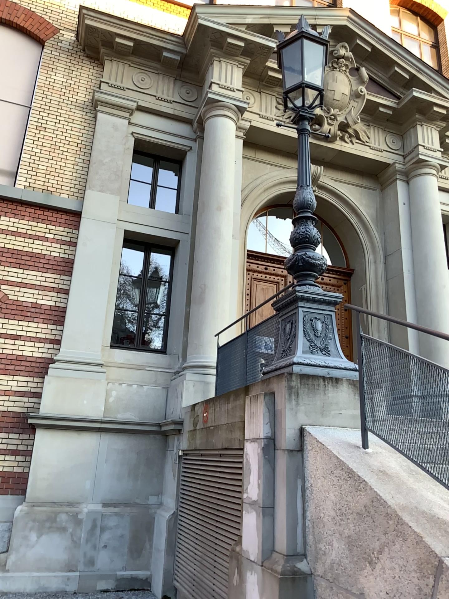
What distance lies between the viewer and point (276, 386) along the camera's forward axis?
3.85m

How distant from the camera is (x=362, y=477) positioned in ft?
9.48

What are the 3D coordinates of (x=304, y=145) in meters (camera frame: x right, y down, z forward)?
(0.77, -1.43, 4.78)

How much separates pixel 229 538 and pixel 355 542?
1.89 meters

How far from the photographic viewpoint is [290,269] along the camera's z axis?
14.9ft

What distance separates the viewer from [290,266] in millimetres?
4555

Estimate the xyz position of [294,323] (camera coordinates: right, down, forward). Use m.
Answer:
(0.60, 0.25, 4.18)

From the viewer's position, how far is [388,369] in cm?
328

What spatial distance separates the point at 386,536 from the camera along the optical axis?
2584 mm

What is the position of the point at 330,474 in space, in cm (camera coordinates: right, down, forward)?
(69, 118, 321)

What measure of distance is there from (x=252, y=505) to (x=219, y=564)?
1385 mm

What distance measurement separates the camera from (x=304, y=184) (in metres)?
4.74

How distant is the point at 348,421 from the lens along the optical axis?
144 inches

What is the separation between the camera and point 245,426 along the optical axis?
3.91m

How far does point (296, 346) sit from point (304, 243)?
99cm
